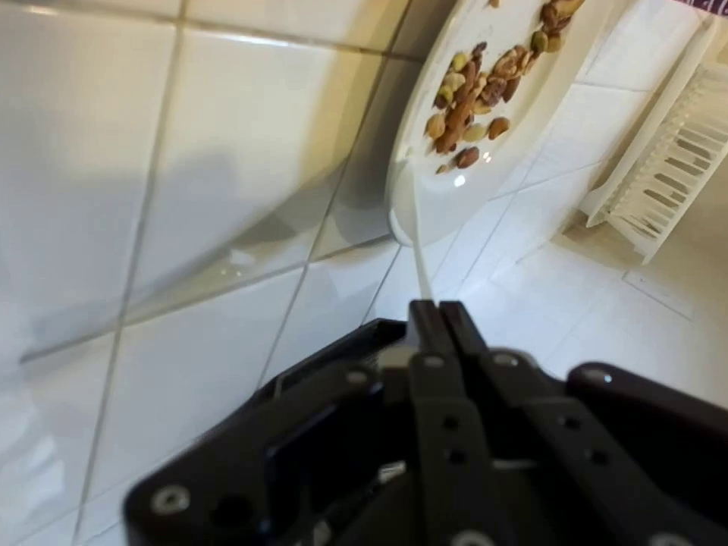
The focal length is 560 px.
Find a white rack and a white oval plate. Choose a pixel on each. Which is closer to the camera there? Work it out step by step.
White rack: pixel (716, 93), depth ≈ 90.9 cm
White oval plate: pixel (456, 192), depth ≈ 36.9 cm
Comparison: 36.9 < 90.9
Closer: white oval plate
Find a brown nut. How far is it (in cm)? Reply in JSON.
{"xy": [500, 123], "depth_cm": 35.5}
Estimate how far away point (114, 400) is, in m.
0.23
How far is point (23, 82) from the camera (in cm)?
13.1
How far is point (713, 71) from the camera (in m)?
0.90
